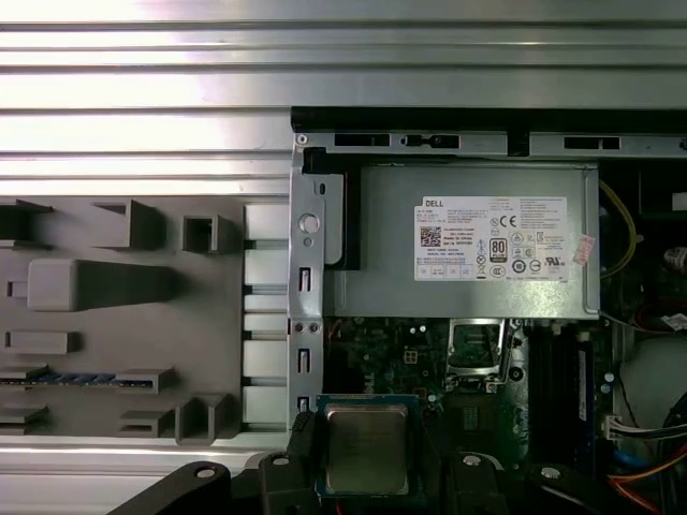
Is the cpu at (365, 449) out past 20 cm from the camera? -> no
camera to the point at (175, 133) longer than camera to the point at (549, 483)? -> yes
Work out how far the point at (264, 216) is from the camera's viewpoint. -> 37.5 cm
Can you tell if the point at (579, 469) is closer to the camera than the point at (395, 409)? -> no
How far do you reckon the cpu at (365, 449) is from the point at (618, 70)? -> 40.5 cm
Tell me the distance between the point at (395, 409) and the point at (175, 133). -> 33.2 cm
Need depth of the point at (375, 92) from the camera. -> 37.8 cm
